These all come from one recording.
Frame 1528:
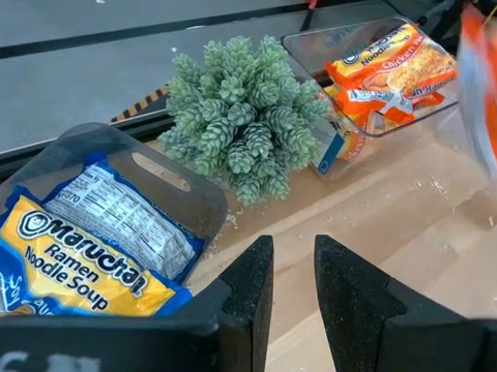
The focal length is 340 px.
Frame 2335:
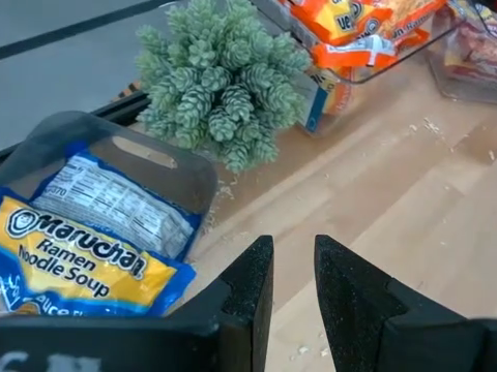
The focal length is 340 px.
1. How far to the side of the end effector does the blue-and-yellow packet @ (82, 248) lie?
Left by 128 mm
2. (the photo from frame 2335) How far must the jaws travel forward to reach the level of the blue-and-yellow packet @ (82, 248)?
96 mm
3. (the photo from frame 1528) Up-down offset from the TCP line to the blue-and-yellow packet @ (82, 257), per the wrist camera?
Down by 63 mm
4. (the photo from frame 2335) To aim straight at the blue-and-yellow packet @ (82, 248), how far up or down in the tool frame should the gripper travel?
Down by 56 mm
